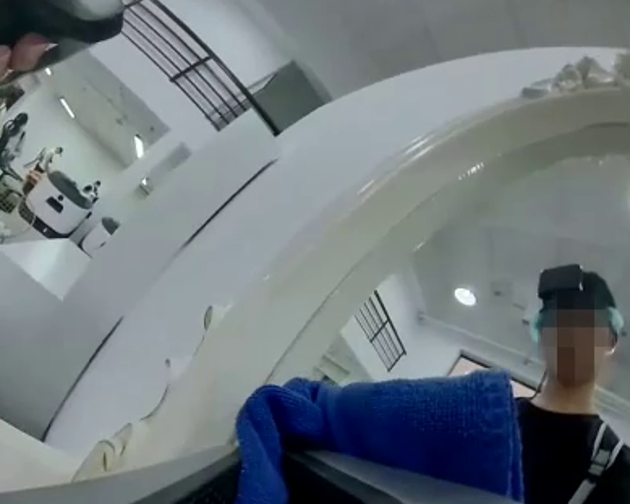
**Question:** camera to the cloth at <402, 428> distance pls
Options: 2.9 inches | 1.5 inches
**Answer:** 2.9 inches

**Question:** How far away from the viewer does point <349, 206> sit?
Options: 14.3 inches | 7.9 inches | 4.3 inches | 2.4 inches
**Answer:** 7.9 inches

**Question:** distance camera point <365, 436>
Options: 5.1 inches | 3.2 inches
**Answer:** 3.2 inches

**Question:** Determine whether point <303, 344> is located at a distance greater than 4 inches from the camera.
Options: Yes | No
**Answer:** Yes

**Question:** Report the depth value at point <485, 418>.
Options: 5.0 inches | 0.5 inches | 1.1 inches | 2.4 inches
**Answer:** 2.4 inches

